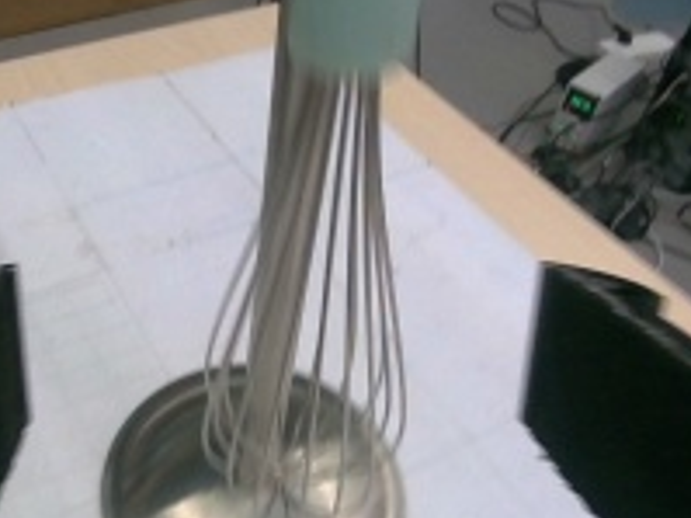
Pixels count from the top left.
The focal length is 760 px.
Query: Are the camera and the spot at pixel (x=557, y=43) separated by more than 500 centimeters?
Result: no
Query: From where the camera stands, is the spot at pixel (x=630, y=259) or the spot at pixel (x=394, y=408) closer?
Result: The nearer one is the spot at pixel (x=394, y=408).
Query: Which is further into the scene, the spot at pixel (x=5, y=99) or the spot at pixel (x=408, y=509)?
Result: The spot at pixel (x=5, y=99) is farther.
Query: depth from camera for the spot at pixel (x=512, y=241)
Result: About 52.3 centimeters.
Query: Say the depth of the spot at pixel (x=442, y=488).
Result: Somewhere near 38.7 centimeters.
Query: Distance of the spot at pixel (x=442, y=488) relative to the spot at pixel (x=557, y=43)?
Result: Around 200.9 centimeters.
